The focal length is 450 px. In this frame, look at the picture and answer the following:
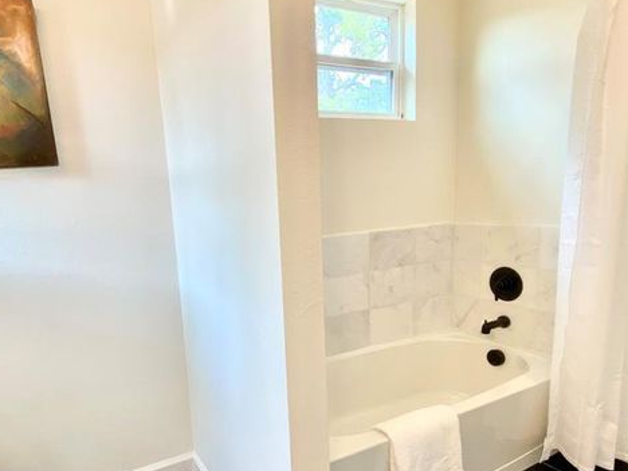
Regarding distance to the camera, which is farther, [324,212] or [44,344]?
[324,212]

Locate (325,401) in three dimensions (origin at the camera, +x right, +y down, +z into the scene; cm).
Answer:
(2, 43, 111)

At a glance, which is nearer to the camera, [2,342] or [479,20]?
[2,342]

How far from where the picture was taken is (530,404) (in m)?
1.89

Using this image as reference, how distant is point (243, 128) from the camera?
3.67 feet

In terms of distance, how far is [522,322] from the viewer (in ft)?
7.45

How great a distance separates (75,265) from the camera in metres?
1.58

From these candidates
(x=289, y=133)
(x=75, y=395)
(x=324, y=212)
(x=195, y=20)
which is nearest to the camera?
(x=289, y=133)

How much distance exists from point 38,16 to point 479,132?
6.51ft

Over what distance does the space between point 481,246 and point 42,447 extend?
2.21 m

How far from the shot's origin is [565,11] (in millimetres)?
2076

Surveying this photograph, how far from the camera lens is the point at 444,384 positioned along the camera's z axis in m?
2.39

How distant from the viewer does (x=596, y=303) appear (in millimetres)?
1753

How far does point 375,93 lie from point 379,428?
160 cm

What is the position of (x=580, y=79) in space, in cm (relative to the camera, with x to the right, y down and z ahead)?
(94, -54, 179)

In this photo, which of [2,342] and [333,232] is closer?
[2,342]

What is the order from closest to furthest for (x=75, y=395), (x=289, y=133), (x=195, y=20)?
(x=289, y=133)
(x=195, y=20)
(x=75, y=395)

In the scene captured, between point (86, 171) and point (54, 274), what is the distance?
0.40m

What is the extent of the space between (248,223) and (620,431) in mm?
1738

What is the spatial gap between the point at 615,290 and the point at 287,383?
1.37 m

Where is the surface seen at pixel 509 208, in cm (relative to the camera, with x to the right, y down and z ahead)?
(92, -11, 231)

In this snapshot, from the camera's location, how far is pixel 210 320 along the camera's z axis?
1.53 metres

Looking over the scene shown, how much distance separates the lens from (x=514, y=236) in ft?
7.48
